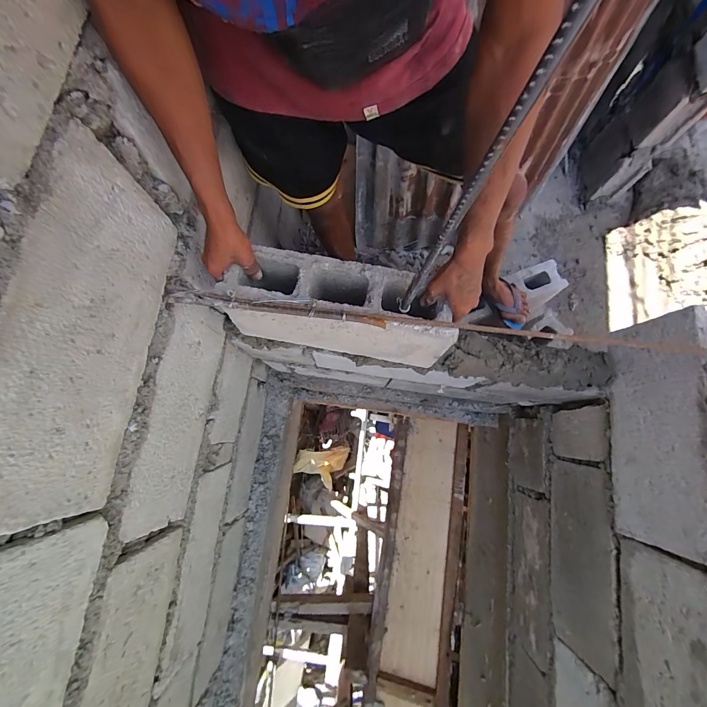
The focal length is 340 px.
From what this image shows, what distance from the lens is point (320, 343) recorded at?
0.682 m

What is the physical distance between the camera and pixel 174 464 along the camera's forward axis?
23.10 inches

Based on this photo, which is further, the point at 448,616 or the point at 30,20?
the point at 448,616

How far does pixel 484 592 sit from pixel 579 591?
58.0 cm

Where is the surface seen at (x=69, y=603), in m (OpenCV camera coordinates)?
(-0.325, 0.286, 0.386)

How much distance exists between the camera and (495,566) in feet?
3.786

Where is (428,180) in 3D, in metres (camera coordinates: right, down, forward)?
(0.220, -0.509, 0.996)

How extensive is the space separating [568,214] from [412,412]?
1.008 meters

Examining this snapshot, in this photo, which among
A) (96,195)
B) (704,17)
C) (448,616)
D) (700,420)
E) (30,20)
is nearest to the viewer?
(30,20)

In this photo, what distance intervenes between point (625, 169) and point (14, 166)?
1.584 meters

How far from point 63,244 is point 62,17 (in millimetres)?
199

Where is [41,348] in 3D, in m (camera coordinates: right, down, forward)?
(-0.292, -0.004, 0.316)

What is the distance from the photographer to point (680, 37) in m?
0.963

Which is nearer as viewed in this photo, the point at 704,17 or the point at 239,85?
the point at 239,85

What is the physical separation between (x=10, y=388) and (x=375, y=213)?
1026 millimetres

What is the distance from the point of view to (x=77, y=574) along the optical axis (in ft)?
1.286

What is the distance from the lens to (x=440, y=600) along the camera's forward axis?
133.1 cm

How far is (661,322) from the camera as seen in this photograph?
60.7 cm

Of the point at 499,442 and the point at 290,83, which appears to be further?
the point at 499,442

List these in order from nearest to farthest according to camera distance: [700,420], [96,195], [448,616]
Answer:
1. [96,195]
2. [700,420]
3. [448,616]

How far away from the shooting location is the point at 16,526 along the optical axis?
313mm

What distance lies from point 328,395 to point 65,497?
2.950 feet

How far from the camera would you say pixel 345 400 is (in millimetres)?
1248
